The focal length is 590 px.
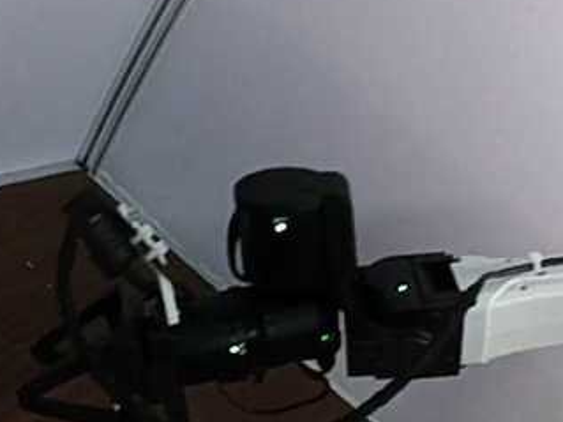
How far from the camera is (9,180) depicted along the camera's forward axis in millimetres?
720

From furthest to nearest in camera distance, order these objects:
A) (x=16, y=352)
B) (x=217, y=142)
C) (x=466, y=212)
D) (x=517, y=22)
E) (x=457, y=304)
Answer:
(x=217, y=142), (x=466, y=212), (x=517, y=22), (x=16, y=352), (x=457, y=304)

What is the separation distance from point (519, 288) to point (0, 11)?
1.822 ft

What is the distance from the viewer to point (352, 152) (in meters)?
0.741

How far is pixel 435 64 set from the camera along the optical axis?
68.5 cm

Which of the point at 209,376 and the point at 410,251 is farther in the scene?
the point at 410,251

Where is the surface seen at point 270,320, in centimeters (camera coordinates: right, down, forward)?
(-0.6, 6.7, 36.1)

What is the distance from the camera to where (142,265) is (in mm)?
342

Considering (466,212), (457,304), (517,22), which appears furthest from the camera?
(466,212)

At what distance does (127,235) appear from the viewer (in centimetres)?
33.2

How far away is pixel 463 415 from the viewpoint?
0.744 m

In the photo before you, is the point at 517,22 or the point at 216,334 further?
the point at 517,22

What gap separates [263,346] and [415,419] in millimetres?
496

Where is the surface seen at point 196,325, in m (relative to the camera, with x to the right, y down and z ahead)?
(-0.052, 0.069, 0.354)

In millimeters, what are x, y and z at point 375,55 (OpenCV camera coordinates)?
(114, -192, 711)

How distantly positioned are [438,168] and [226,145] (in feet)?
0.937

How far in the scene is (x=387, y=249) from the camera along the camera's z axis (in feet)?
2.439

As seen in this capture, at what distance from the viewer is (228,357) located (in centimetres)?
35.4

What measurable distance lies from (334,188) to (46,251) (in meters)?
0.425

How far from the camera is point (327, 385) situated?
0.720 m

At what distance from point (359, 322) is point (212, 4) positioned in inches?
22.35

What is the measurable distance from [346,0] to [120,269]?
1.682 feet

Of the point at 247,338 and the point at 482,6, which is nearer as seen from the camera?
the point at 247,338
